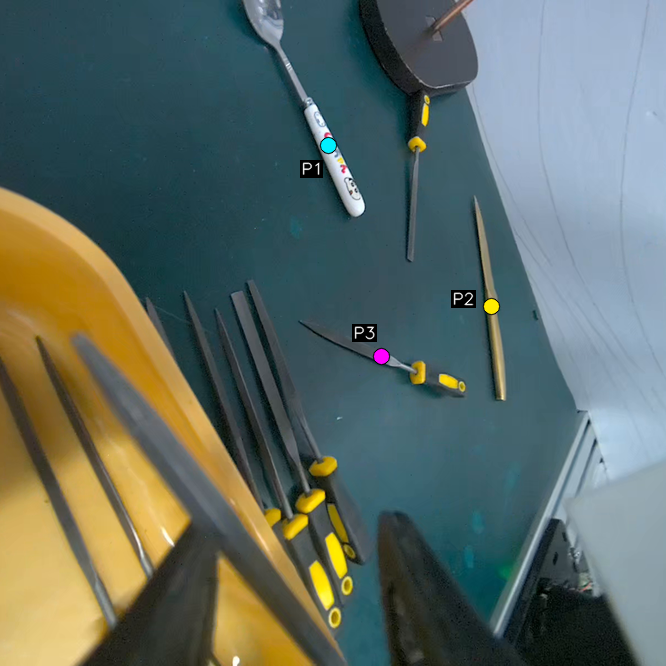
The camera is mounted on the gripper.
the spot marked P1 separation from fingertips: 24.7 cm
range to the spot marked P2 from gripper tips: 36.9 cm
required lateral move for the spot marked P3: right
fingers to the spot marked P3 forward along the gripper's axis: 17.4 cm
